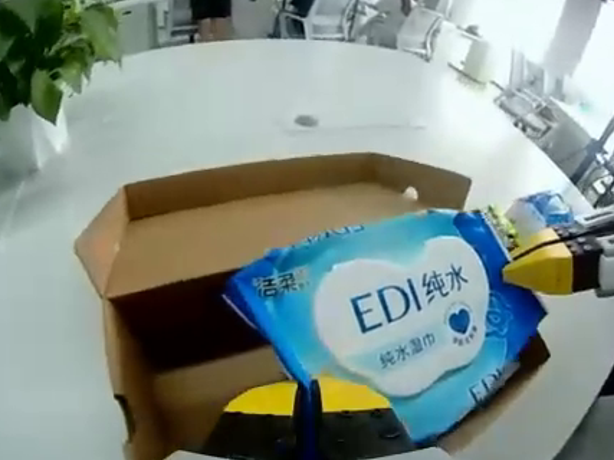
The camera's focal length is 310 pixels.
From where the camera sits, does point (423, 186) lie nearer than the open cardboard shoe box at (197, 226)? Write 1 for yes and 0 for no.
0
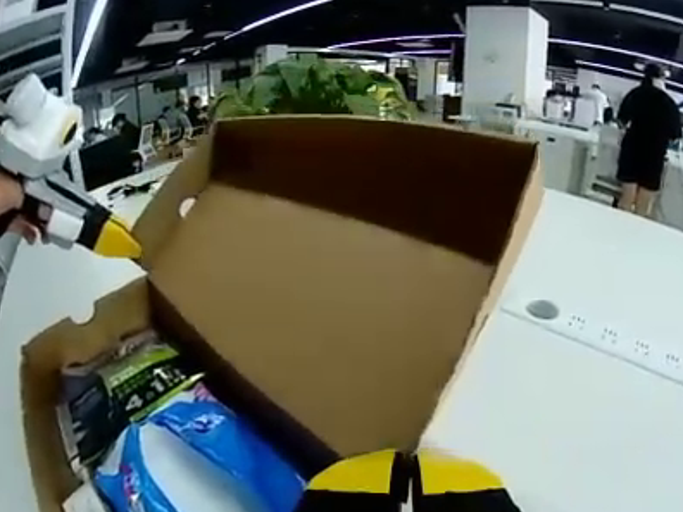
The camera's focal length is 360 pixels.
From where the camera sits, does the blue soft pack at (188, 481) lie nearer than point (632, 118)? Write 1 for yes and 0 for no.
1
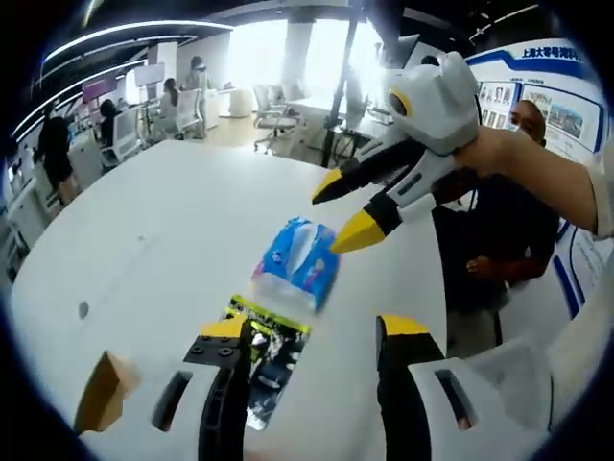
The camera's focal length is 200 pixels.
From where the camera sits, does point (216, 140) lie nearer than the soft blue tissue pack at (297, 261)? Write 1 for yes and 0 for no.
0
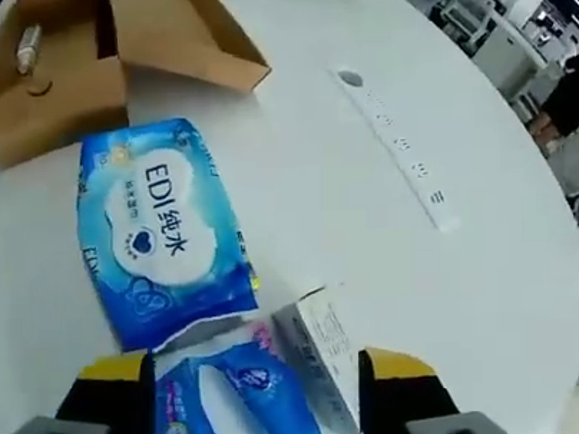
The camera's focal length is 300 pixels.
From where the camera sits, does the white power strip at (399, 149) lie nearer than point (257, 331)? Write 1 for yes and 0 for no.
0
